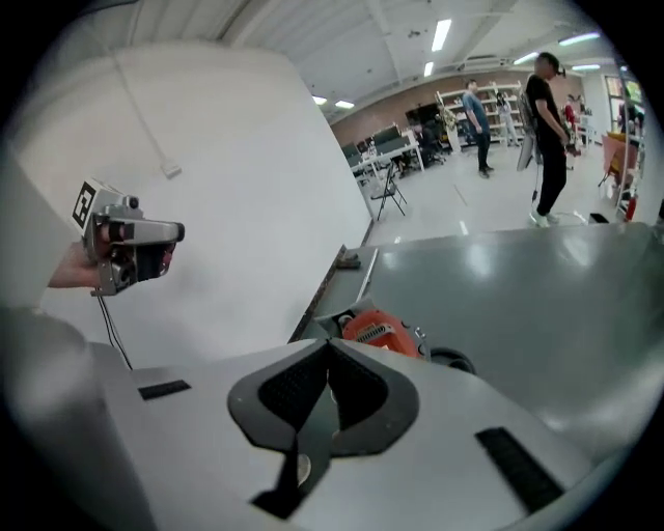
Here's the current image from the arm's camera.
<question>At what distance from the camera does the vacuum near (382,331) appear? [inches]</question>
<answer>17.0 in</answer>
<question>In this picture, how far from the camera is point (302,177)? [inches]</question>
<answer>50.3 in</answer>
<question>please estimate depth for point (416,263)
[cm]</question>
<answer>110.8 cm</answer>
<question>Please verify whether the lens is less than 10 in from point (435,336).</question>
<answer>no</answer>
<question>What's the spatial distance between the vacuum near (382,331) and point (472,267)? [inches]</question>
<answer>35.2 in</answer>
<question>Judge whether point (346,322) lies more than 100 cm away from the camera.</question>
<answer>no</answer>
